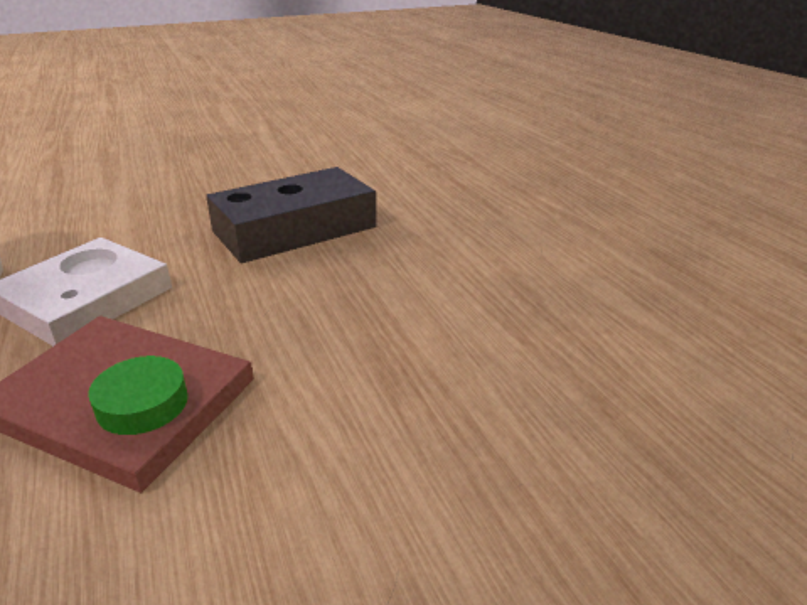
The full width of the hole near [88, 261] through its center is 3.1 centimeters.
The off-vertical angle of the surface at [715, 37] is 0 deg.
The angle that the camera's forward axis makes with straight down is 58 deg.
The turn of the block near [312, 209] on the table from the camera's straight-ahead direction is 56 deg.
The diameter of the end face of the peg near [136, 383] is 3.7 centimeters.
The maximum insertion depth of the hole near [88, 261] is 0.7 centimeters.
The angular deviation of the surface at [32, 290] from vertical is 90 deg.
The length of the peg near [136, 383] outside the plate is 1.1 centimeters.
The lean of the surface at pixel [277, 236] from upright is 0 deg.
